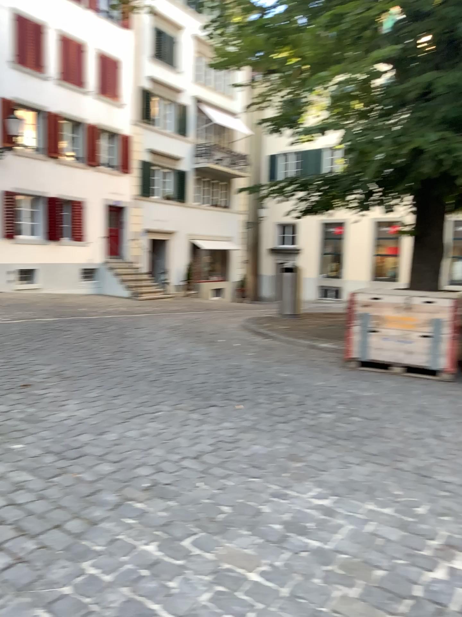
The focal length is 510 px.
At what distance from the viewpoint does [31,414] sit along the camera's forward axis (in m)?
3.84

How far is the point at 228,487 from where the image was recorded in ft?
9.16

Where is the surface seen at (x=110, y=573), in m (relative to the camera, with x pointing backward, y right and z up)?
(-1.99, -0.46, -1.05)

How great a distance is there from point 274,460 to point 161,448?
0.73 m

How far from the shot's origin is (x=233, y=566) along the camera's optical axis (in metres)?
2.09

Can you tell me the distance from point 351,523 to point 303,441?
1104 mm

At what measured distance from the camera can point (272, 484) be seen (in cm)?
285

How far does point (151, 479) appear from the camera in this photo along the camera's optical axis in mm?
2830

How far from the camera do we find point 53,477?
2818 millimetres

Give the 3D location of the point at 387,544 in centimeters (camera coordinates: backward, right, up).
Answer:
(-231, 71, -110)

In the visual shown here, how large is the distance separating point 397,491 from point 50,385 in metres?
3.11

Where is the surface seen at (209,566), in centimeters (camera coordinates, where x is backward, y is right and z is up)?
(-207, -8, -107)

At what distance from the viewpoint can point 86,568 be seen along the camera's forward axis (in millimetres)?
2012

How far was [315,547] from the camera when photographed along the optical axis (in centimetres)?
225

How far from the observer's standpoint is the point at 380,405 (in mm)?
4602
